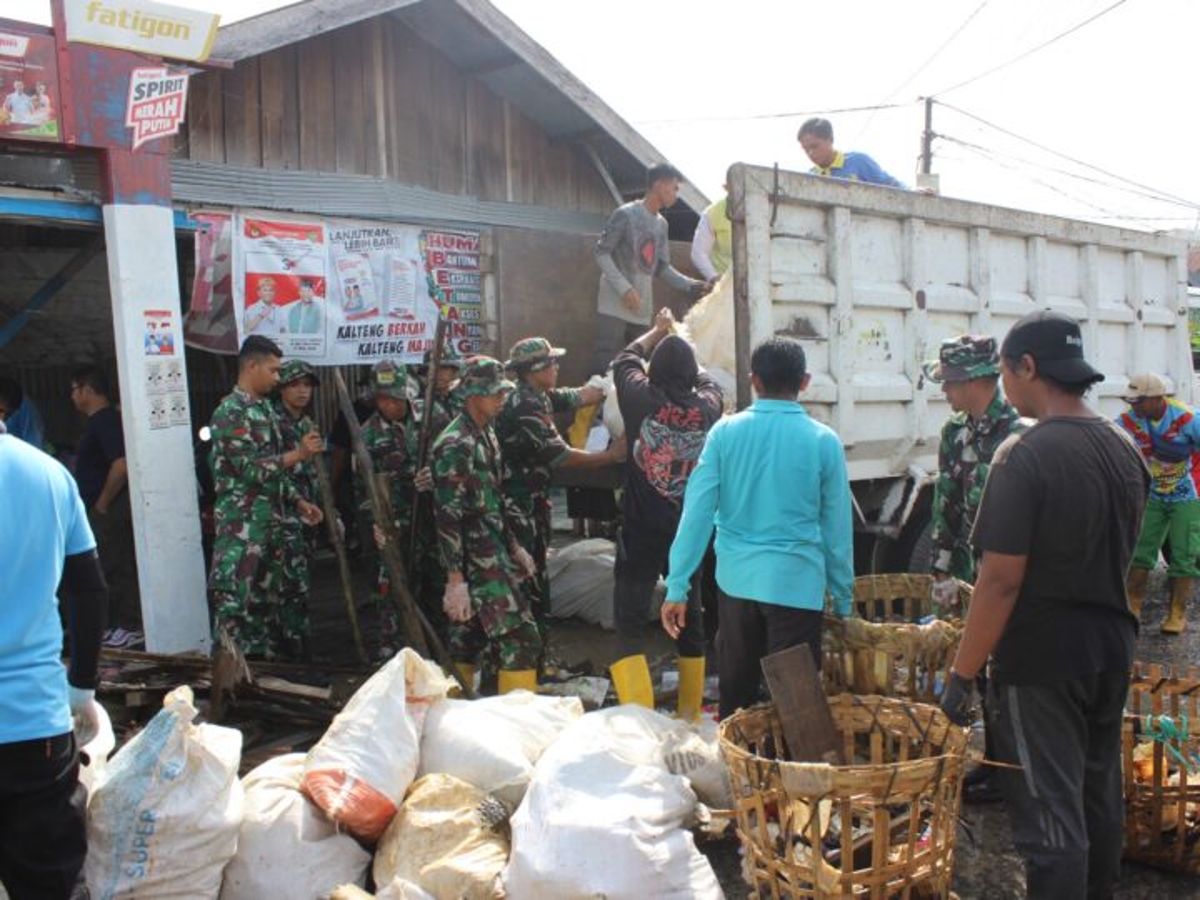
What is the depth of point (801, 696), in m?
2.869
